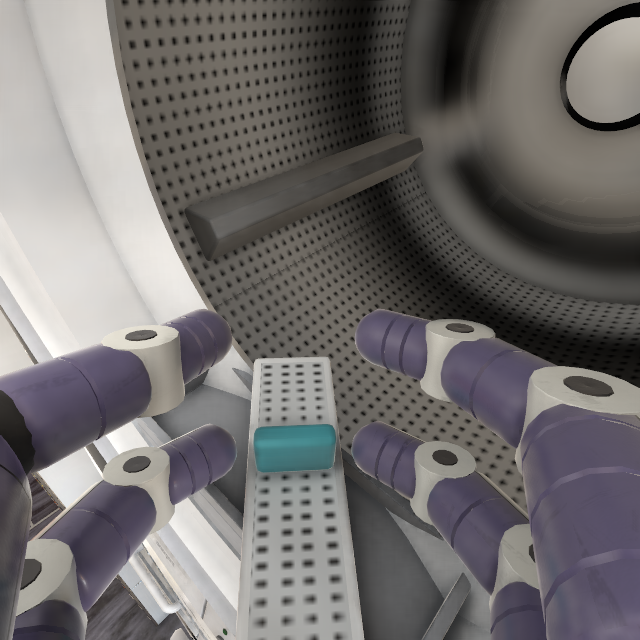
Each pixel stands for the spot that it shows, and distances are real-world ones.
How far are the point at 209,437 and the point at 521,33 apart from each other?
18.75 inches

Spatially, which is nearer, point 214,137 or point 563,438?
point 563,438

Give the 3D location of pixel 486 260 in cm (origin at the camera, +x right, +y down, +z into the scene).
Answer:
(22.1, -7.9, 55.1)

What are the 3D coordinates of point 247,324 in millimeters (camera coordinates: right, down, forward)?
(-65, 4, 374)

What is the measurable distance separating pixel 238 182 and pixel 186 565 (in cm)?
31.0

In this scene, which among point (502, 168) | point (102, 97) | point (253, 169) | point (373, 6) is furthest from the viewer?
point (502, 168)

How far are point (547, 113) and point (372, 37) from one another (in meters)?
0.202

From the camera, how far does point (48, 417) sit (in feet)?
0.359

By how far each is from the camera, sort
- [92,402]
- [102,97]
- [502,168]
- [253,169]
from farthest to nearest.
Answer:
[502,168] > [253,169] > [102,97] > [92,402]

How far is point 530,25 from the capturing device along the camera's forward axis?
0.405 m

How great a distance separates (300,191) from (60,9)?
220 mm

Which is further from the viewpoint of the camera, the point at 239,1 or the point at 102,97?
the point at 239,1

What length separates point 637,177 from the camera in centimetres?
40.4

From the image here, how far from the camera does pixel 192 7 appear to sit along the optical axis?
0.299m

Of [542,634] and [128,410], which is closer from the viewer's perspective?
[542,634]

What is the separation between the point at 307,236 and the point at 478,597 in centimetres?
33.8

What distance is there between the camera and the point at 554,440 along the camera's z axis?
9.3cm

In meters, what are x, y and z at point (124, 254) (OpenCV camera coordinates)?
(-0.128, -0.043, 0.272)

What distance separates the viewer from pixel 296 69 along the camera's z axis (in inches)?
15.53

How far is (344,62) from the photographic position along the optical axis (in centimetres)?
43.6

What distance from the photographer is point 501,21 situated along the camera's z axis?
413mm

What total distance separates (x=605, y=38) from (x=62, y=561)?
0.511 m

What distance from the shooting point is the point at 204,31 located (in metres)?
0.314
